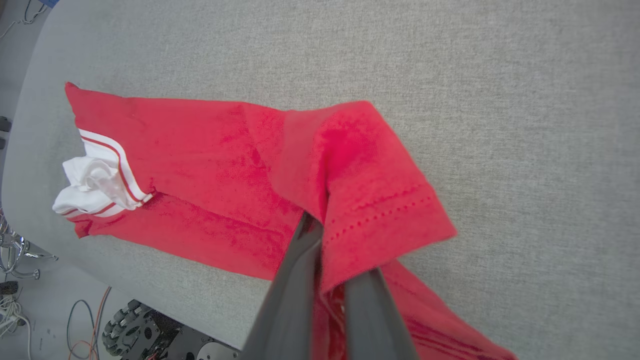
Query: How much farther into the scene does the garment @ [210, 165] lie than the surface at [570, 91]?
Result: Relative to the camera, the garment @ [210, 165] is deeper than the surface at [570, 91] by 79 mm.
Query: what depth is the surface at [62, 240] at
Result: The range from the camera to the surface at [62, 240] is 339 mm.
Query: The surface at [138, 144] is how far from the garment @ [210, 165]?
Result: In the real scene, the garment @ [210, 165] and the surface at [138, 144] are separated by 97 mm, point to point.
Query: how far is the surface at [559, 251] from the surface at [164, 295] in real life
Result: Taking depth into account, the surface at [164, 295] and the surface at [559, 251] are 329 mm apart.
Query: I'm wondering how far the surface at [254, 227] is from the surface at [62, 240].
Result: The surface at [254, 227] lies at a distance from the surface at [62, 240] of about 348 mm.
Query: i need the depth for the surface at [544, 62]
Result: The distance between the lens and the surface at [544, 62] is 143 mm.
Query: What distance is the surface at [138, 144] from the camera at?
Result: The surface at [138, 144] sits 248 mm from the camera.
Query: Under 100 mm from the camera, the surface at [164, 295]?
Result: No
